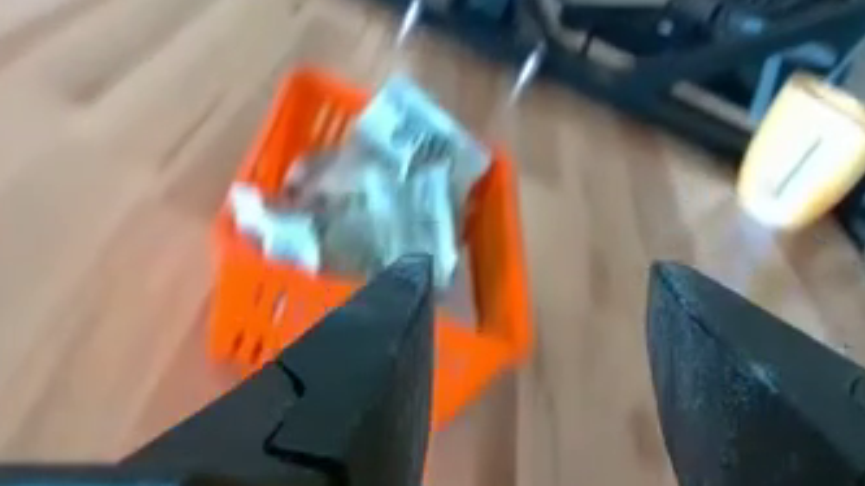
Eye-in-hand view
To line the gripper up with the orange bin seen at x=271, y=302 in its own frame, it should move 78 mm left and 83 mm down.
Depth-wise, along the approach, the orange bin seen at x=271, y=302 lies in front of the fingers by 146 mm.
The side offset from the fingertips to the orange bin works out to 78 mm left.
